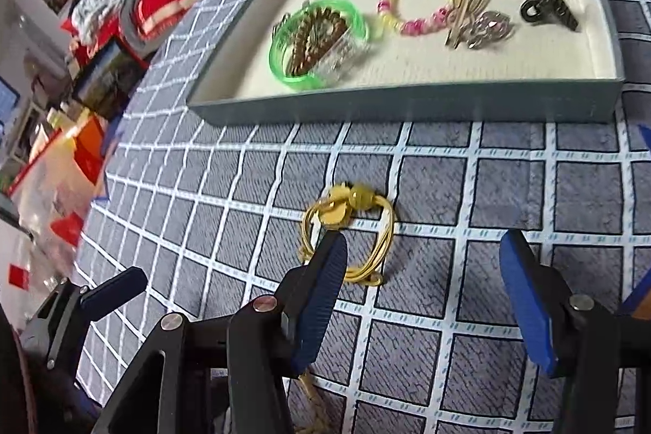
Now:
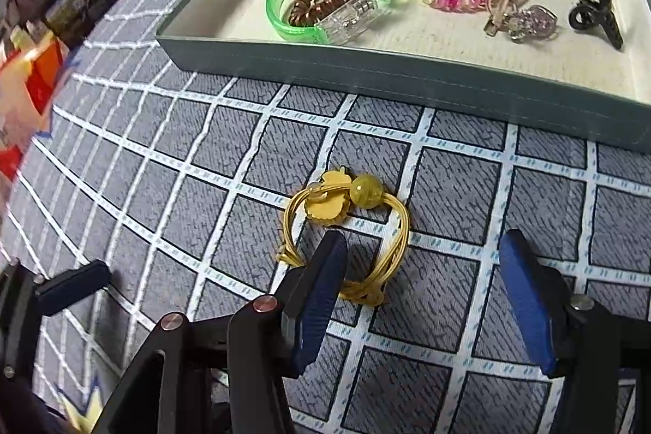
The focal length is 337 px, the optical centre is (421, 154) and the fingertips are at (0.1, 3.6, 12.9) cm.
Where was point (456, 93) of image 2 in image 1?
[427, 106]
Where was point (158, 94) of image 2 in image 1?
[198, 150]
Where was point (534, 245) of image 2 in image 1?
[501, 222]
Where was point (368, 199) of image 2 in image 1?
[362, 203]
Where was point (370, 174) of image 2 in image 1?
[364, 184]
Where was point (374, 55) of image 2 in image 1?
[358, 92]
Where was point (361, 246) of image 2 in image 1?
[363, 240]
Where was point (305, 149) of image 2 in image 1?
[315, 173]
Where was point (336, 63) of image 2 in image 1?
[331, 101]
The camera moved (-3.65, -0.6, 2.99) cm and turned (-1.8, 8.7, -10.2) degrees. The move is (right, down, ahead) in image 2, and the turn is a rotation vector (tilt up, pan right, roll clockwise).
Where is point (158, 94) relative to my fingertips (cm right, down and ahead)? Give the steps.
In image 1: (198, 150)
Lens distortion: too large to triangulate
Estimated depth ≈ 17.4 cm
Right of the camera ≈ -17.8 cm
Down from the camera ≈ -4.0 cm
Offset = (right, down, depth) - fingertips = (-17.8, -4.0, 17.4) - (0.1, 3.6, 12.9) = (-17.9, -7.6, 4.5) cm
Between the fingers? no
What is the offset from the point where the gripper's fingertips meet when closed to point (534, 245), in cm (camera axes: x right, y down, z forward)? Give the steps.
In image 1: (501, 222)
Lens distortion: small
Without the rotation = (501, 222) rotated by (1.8, -8.7, 10.2) degrees = (436, 218)
Shift in x = 436 - 534 = -98 px
Pixels from centre = 436 - 421 = 15 px
Depth = (focal length * move right - pixels from centre * move ahead) / shift = (337 * (-3.65) - 15 * 2.99) / (-98) = (-1230.05 - 44.85) / (-98) = -1274.9 / (-98) = 13.0 cm
Right of the camera ≈ 4.7 cm
Down from the camera ≈ 3.8 cm
Offset = (right, down, depth) - fingertips = (4.7, 3.8, 13.0) - (0.1, 3.6, 12.9) = (4.6, 0.2, 0.1) cm
Between the fingers? maybe
